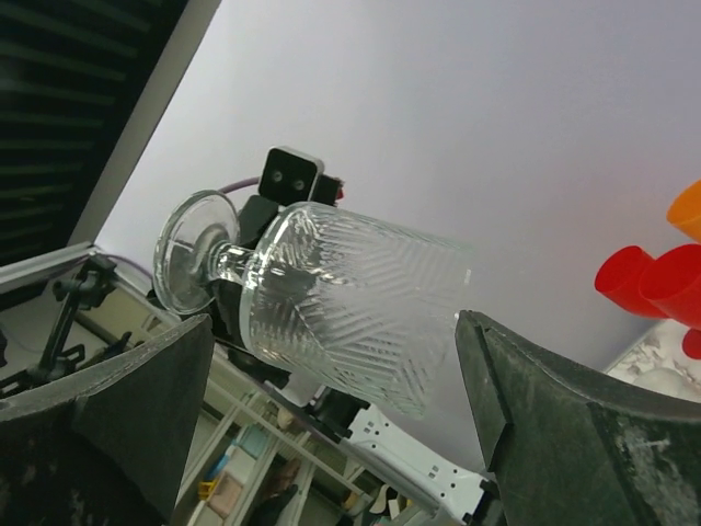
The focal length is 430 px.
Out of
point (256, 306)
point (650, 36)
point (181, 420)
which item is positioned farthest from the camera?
point (650, 36)

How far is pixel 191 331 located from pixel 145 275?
2.775ft

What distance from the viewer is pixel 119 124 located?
2.514 meters

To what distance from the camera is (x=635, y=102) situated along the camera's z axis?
666 millimetres

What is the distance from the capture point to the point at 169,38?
2.360m

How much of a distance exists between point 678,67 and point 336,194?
64.0cm

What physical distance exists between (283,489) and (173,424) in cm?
276.3

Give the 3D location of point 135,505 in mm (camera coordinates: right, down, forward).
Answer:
(-49, 53, 95)

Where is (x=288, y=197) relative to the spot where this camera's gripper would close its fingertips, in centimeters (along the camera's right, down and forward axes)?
(-4.4, -7.2, 18.3)

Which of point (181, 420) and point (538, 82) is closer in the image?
point (181, 420)

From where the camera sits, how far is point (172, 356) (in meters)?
0.114

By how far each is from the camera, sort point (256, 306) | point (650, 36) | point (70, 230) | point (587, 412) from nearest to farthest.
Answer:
point (587, 412)
point (256, 306)
point (650, 36)
point (70, 230)

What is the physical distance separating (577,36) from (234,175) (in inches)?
24.29

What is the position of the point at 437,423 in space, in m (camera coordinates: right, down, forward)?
(0.175, 0.329, 0.894)

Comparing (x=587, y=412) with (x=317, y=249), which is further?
(x=317, y=249)

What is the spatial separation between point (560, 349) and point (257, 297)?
0.781m

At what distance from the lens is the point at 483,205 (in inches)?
29.38

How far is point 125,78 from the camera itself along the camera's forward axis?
233.9 cm

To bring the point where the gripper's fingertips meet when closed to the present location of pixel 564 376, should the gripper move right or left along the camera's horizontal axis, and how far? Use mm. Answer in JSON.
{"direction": "right", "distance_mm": 49}

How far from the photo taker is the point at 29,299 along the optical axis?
2811 mm

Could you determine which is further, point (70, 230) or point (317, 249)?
point (70, 230)

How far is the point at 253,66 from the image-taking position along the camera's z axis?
747 millimetres

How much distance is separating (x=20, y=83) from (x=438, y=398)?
215.8 centimetres

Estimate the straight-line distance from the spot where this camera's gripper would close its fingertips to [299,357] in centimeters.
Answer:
1.8

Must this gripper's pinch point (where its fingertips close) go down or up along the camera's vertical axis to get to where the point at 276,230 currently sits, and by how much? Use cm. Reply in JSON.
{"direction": "up", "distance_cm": 3.2}

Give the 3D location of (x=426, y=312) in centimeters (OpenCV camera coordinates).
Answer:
(2.3, 1.5, 13.5)

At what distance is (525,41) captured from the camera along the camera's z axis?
66.8 centimetres
